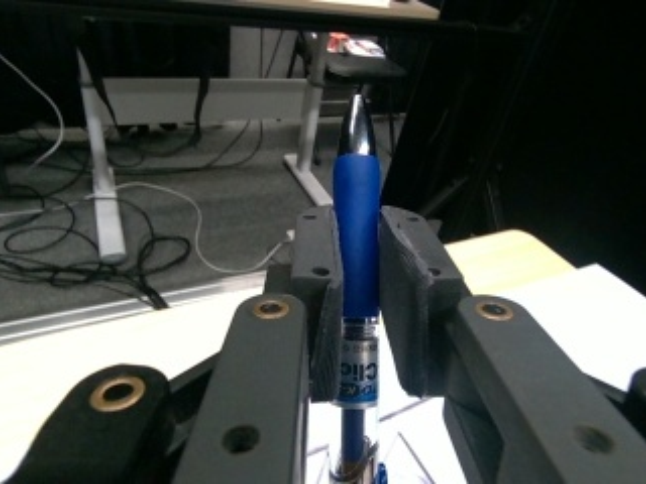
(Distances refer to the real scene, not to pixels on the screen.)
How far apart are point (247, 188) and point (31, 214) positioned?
28.22 inches

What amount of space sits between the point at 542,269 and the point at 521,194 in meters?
0.83

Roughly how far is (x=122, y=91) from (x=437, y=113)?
942 millimetres

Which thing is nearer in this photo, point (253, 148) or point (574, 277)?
point (574, 277)

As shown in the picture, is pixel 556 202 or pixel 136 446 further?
pixel 556 202

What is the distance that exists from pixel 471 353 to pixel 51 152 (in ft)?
6.17

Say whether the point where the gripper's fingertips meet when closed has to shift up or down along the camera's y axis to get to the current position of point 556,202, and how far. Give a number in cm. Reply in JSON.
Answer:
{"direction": "up", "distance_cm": 11.1}

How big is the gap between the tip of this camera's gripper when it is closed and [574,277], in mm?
430

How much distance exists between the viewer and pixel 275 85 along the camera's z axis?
153.4 centimetres

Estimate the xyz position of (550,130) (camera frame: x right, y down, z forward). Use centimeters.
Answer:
(59.1, -29.2, 113.0)

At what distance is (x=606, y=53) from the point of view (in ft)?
3.17

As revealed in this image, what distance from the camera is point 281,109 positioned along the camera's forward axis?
1606 mm

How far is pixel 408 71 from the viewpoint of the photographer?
1.88 meters

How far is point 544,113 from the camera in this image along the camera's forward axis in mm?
1141

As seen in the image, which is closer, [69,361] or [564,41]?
[69,361]

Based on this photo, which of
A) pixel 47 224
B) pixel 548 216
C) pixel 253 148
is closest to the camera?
pixel 548 216

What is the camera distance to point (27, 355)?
1.028ft

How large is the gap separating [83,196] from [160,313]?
135.9 cm

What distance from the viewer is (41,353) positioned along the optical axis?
316 mm

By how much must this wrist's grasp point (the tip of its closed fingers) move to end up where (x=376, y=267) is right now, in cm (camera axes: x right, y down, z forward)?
(0.2, -0.1, -0.7)

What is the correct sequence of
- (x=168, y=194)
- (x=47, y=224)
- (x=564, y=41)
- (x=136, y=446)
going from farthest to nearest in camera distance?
(x=168, y=194), (x=47, y=224), (x=564, y=41), (x=136, y=446)

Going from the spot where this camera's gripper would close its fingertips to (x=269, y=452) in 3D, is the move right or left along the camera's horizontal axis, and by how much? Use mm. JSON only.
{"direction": "left", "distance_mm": 16}

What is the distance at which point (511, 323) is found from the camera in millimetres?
70

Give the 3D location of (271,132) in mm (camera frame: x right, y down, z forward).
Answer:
(-247, -529, 2113)

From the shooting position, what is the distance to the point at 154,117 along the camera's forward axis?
1423 mm

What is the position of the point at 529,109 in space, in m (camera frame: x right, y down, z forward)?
(0.565, -0.361, 1.185)

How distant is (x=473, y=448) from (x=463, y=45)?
3.967 ft
